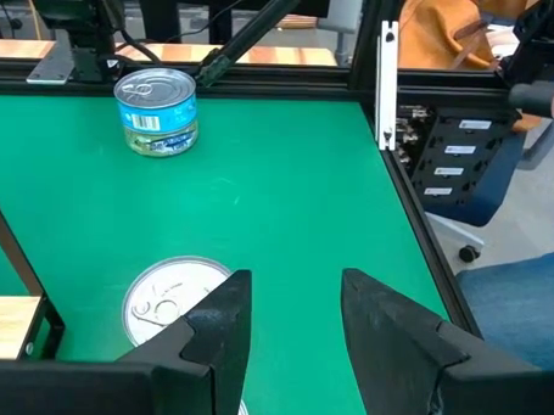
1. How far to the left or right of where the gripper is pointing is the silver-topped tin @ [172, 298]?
Left 6.9 centimeters.
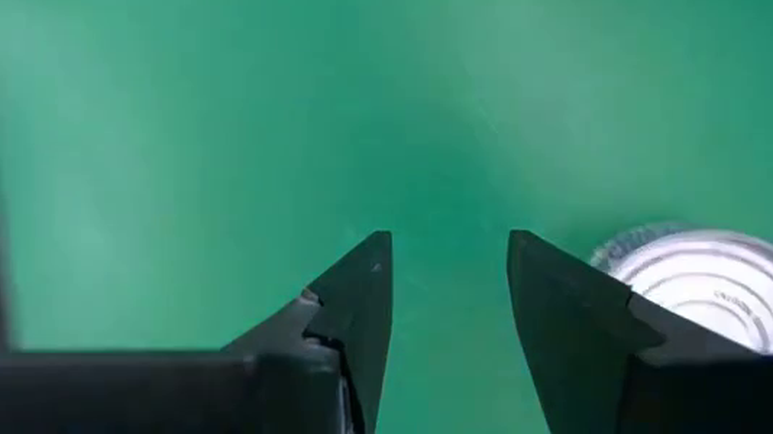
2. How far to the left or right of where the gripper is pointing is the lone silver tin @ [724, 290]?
Right 10.4 centimeters.
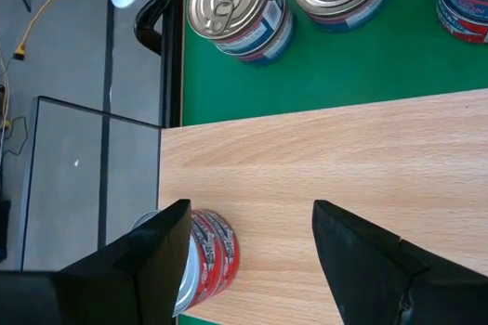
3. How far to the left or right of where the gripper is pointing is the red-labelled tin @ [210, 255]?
Left 2.3 centimeters.
